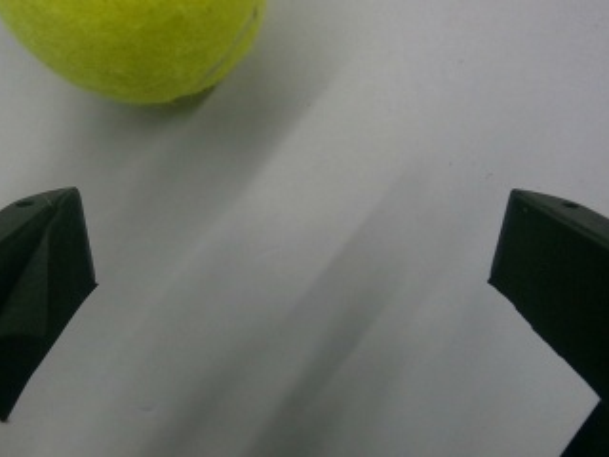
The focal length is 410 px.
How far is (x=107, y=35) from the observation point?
3.15 inches

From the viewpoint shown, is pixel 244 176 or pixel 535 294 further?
pixel 244 176

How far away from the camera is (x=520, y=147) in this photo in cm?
13.9

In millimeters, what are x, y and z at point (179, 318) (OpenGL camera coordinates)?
(-39, -28, -127)

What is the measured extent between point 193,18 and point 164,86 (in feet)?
0.06

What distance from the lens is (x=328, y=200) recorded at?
0.13m

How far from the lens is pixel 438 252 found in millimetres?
135

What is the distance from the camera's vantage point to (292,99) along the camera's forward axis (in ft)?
0.44

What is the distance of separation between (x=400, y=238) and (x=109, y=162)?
0.315 feet

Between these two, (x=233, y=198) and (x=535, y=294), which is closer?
(x=535, y=294)

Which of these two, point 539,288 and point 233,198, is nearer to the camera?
point 539,288

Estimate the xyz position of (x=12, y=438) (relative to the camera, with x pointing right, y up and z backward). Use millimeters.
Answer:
(-91, -66, -121)

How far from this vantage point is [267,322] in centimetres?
12.9

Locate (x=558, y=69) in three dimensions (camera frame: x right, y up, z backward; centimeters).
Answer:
(8.3, 5.2, -14.1)

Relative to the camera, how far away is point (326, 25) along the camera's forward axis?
13.5 cm

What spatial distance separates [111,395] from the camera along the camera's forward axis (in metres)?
0.12

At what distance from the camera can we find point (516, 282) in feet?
0.29

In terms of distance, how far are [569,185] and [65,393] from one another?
0.571 ft

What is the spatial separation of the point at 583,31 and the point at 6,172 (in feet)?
0.63

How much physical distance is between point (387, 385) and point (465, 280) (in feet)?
0.14

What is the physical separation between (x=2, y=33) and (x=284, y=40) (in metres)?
0.09
